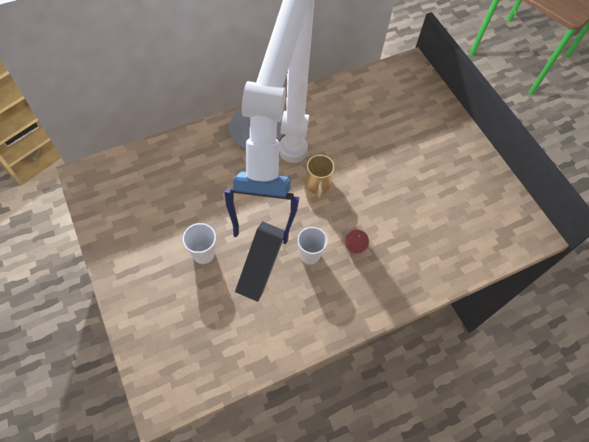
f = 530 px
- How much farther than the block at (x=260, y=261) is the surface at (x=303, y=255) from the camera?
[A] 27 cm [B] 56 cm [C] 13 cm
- A
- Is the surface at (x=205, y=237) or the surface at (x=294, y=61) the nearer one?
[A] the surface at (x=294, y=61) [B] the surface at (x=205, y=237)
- A
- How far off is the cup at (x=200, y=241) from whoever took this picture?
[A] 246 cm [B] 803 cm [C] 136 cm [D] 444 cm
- C
